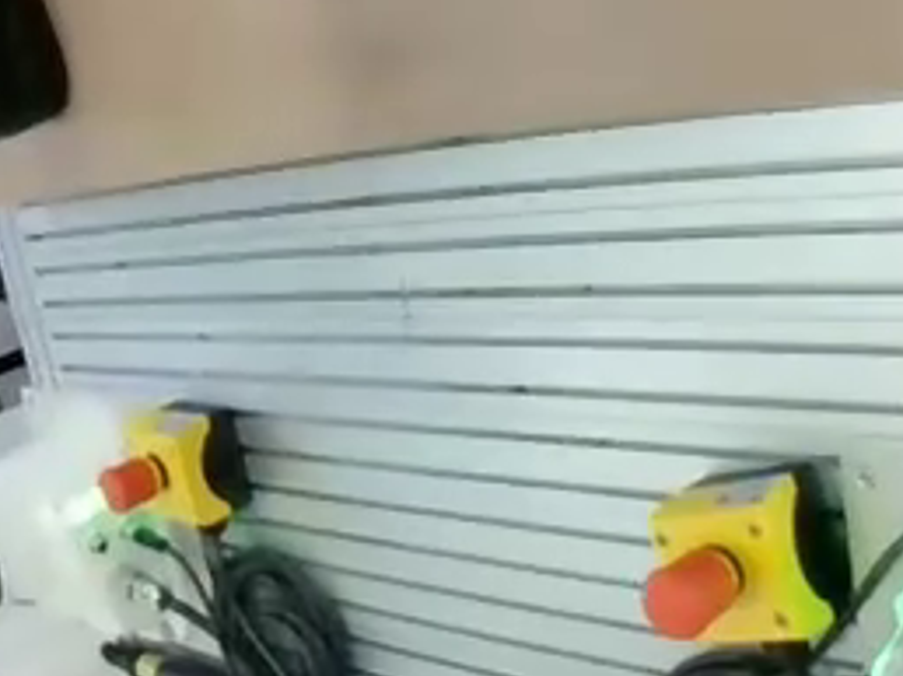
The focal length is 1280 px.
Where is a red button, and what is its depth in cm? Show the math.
Pixel: (701, 583)
Endpoints: (655, 627), (727, 556)
Apparent size = √((727 - 655)² + (627 - 556)²) = 101 px
True size ≈ 4.9 cm
Depth = focal length · true size / apparent size = 1280 · 4.9 / 101 = 62.1 cm
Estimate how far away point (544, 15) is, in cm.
47.7
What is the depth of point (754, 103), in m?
0.44
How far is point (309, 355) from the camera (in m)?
0.87
